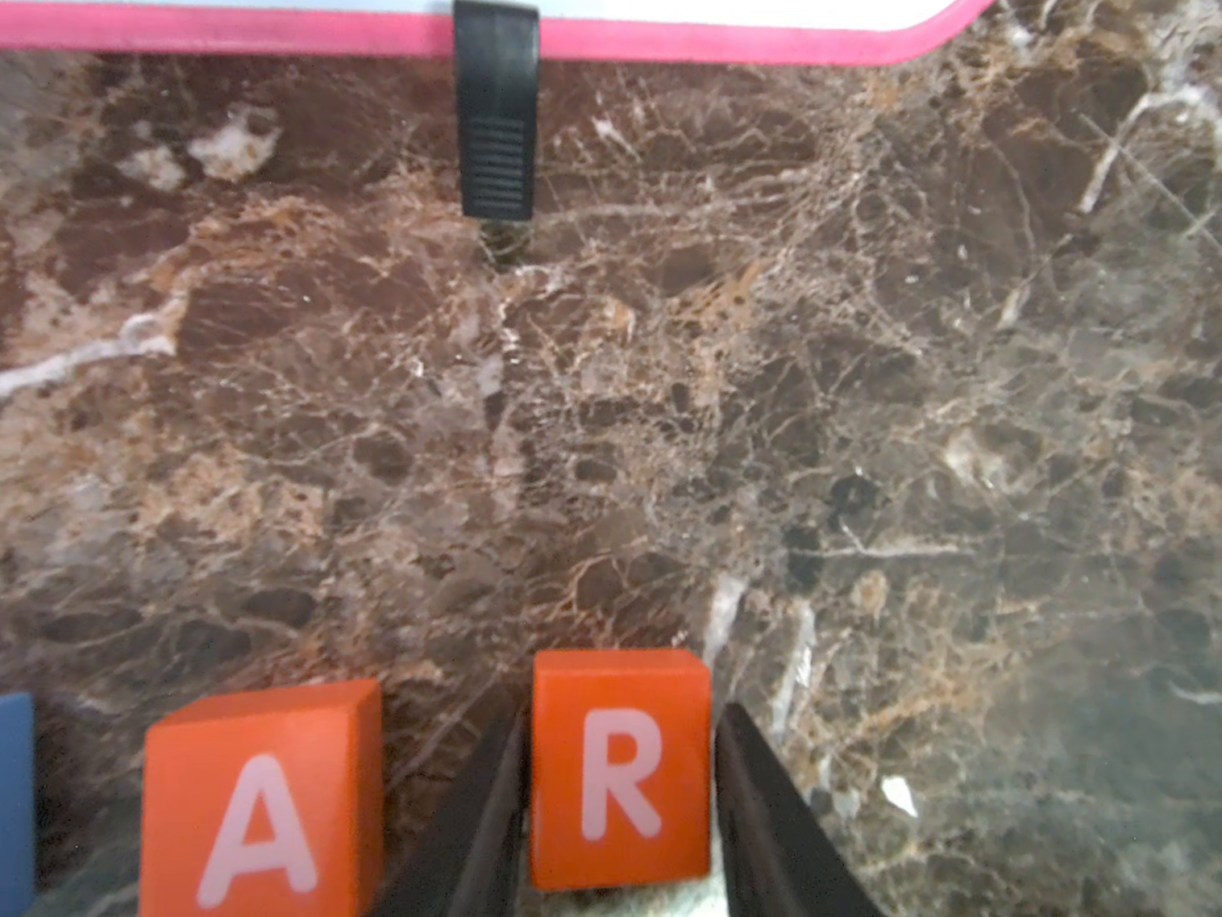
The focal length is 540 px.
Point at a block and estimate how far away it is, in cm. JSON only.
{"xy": [622, 705], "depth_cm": 8.7}
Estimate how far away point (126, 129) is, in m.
0.104
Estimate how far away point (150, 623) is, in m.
0.093
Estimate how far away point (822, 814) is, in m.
0.105
